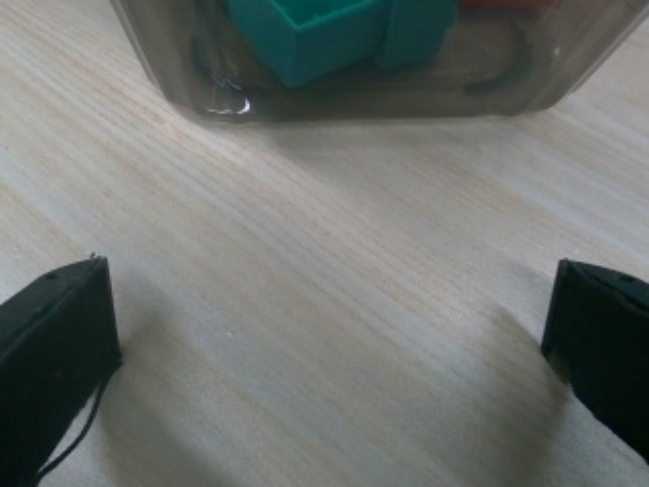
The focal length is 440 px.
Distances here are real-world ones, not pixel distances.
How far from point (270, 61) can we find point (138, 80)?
0.043 metres

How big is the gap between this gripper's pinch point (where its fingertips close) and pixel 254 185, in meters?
0.029

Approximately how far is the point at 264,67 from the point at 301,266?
0.061 meters

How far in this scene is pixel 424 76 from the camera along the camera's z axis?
13.6 centimetres

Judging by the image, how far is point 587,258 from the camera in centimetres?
11.3

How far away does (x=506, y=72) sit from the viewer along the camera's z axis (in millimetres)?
138

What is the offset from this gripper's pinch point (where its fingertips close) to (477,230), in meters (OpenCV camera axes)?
(0.039, -0.010, 0.002)

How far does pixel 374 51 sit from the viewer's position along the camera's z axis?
124mm

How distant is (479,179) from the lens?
0.400ft

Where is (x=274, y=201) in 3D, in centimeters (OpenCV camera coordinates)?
(-1.3, -1.1, 11.5)

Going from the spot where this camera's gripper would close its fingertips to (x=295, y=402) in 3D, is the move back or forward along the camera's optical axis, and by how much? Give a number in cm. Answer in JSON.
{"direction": "back", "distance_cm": 1.9}

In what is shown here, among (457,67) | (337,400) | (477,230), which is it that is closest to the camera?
(337,400)

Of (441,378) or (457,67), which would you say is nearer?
(441,378)

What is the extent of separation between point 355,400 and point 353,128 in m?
0.074

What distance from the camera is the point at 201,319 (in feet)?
0.327

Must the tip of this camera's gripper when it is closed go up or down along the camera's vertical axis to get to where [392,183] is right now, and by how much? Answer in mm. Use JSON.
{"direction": "up", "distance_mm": 22}

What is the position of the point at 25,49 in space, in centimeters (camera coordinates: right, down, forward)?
(-9.7, -6.3, 13.4)

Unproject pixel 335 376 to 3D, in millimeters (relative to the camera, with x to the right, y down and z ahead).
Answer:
(2, 29, 96)

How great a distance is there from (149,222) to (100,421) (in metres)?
0.048

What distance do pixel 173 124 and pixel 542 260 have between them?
10.5 cm

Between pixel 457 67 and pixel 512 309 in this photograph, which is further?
pixel 457 67

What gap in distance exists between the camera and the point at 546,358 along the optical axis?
4.00 inches

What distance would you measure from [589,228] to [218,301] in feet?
0.312

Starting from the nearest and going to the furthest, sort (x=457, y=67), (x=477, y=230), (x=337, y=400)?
(x=337, y=400) < (x=477, y=230) < (x=457, y=67)

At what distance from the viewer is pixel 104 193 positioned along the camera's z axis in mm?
112

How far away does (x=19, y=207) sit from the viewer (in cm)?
10.9

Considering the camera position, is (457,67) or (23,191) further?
(457,67)
